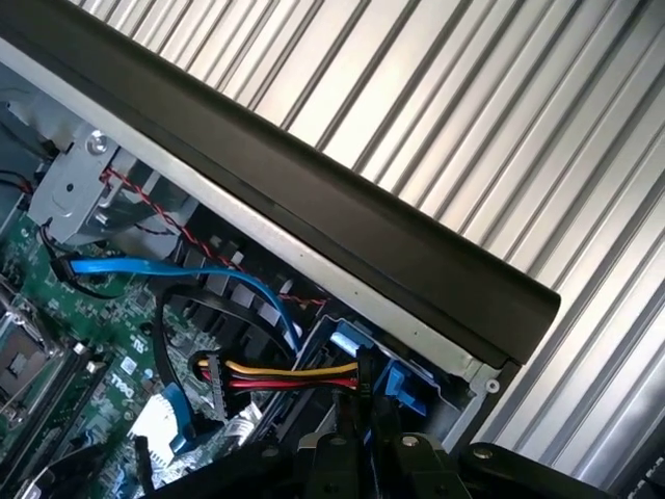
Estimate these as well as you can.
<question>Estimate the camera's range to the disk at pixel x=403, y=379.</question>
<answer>Its depth is about 19 centimeters.</answer>
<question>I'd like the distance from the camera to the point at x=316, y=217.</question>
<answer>17 centimeters or so.</answer>
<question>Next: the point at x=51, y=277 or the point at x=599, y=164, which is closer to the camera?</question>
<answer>The point at x=599, y=164 is closer to the camera.</answer>
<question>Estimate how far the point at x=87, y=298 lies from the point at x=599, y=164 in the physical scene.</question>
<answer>Estimated: 44 centimeters.</answer>
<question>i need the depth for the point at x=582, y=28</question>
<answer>Around 32 centimeters.</answer>
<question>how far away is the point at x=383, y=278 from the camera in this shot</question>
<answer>The point at x=383, y=278 sits about 16 centimeters away.</answer>
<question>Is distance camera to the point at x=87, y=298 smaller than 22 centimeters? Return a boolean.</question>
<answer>false</answer>
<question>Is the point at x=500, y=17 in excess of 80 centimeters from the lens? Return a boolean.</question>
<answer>false</answer>
